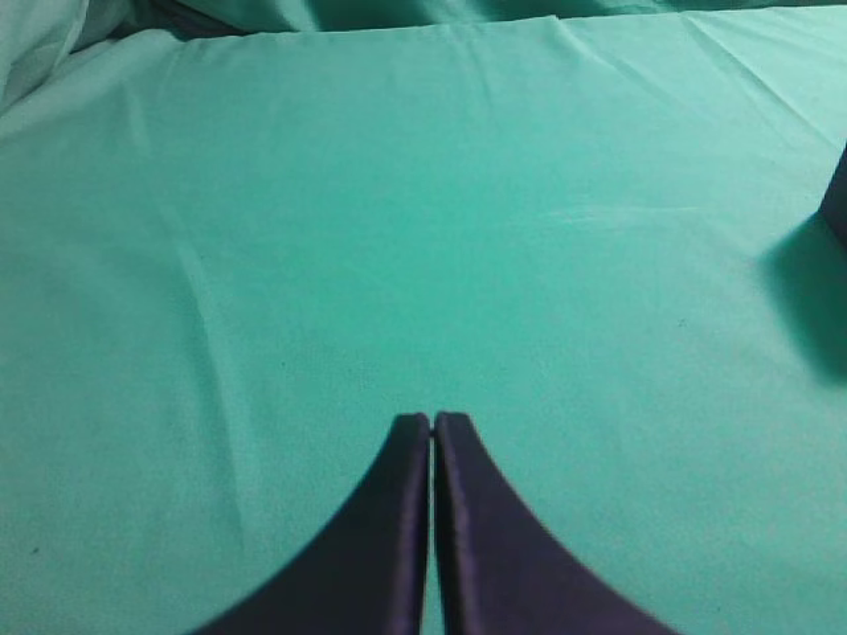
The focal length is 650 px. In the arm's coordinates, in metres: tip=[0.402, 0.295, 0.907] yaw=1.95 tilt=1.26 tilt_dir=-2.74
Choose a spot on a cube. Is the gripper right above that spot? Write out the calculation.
Cube: at (837, 199)
Spot straight below the gripper: below the image
Offset right in the image ~ 0.218 m
Offset up in the image ~ 0.242 m
Image right, in the arm's axes = (cos(yaw), sin(yaw)) = (cos(1.95), sin(1.95)) = (-0.370, 0.929)
Image up, in the arm's axes = (-sin(yaw), cos(yaw)) = (-0.929, -0.370)
Move = offset right * image right + offset up * image up = 0.218 * (-0.370, 0.929) + 0.242 * (-0.929, -0.370) = (-0.305, 0.113) m
New position = tip + move = (0.402, 0.295) + (-0.305, 0.113) = (0.097, 0.408) m
Distance to move = sqrt((-0.305)**2 + 0.113**2) = 0.325 m
Lined up (within 0.02 m)? 0.325 >= 0.02, so no
